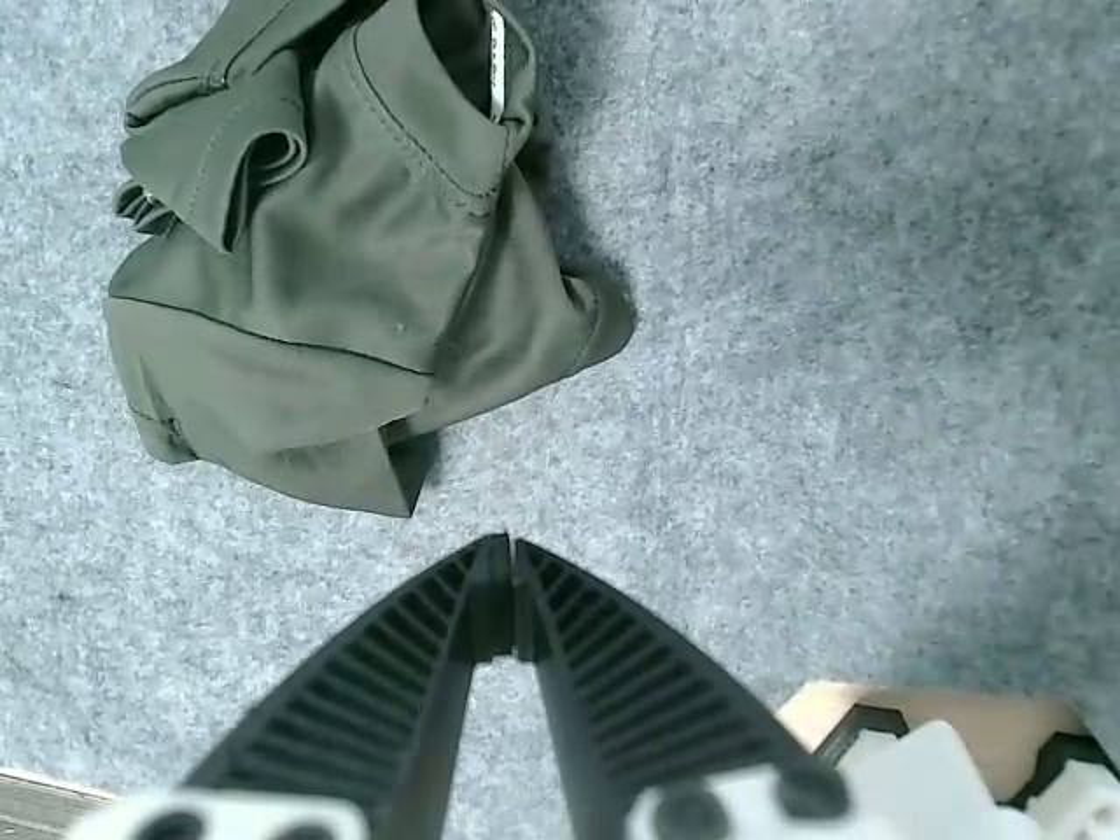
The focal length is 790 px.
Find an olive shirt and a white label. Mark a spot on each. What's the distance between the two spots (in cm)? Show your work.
Olive shirt: pixel (335, 282), depth: about 20.7 cm
White label: pixel (499, 60), depth: about 19.9 cm
Difference in the image plane: about 7.0 cm
Depth difference = 20.7 - 19.9 = 0.8 cm
Total distance = sqrt(difference in the image plane^2 + depth difference^2) = sqrt(7.0^2 + 0.8^2) = 7.0 cm
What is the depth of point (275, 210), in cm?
19.9
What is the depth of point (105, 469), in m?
0.290
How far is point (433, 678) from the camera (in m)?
0.096
